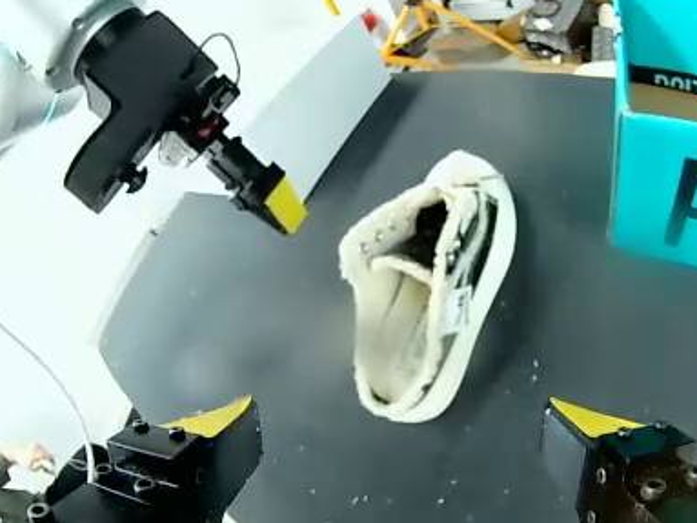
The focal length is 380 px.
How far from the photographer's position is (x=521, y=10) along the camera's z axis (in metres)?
1.70

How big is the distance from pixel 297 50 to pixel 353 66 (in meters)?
0.09

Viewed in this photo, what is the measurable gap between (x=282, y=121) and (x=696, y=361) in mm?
519

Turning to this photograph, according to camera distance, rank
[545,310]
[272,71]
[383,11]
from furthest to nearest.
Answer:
[383,11] > [272,71] > [545,310]

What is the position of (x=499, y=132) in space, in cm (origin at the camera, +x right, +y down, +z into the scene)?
(18.2, -16.3, 43.2)

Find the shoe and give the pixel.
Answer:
[421, 279]

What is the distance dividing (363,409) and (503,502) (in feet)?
0.49

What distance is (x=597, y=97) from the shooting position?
385mm

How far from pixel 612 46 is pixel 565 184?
4.761 ft

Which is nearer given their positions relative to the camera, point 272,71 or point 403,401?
point 403,401

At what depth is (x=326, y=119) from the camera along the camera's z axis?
532 mm

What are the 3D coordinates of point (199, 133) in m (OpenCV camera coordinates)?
(-0.095, -0.078, 0.218)

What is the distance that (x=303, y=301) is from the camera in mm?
434

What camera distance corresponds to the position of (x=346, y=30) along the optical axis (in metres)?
0.51

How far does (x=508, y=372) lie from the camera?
0.28 meters

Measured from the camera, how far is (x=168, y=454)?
2.61 inches

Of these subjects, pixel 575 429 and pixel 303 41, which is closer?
pixel 575 429

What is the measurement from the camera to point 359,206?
47.5 cm
